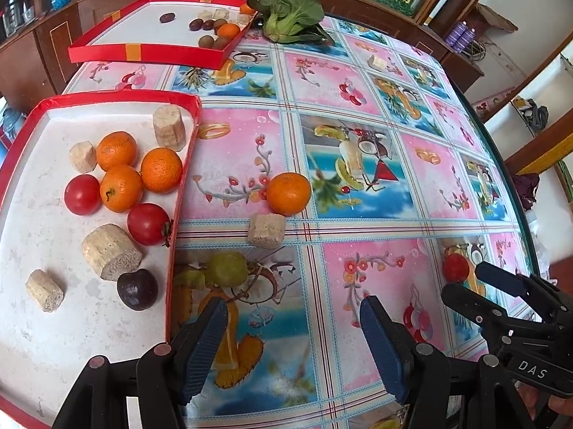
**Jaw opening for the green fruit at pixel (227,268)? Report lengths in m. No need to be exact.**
Around 0.03 meters.

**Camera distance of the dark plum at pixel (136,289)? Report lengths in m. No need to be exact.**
Around 0.13 meters.

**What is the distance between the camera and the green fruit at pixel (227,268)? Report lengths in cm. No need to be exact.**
Around 16 centimeters.

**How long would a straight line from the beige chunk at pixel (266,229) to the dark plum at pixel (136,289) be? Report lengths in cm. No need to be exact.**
Around 10 centimeters.

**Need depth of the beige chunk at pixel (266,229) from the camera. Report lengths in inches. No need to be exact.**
Around 7 inches.

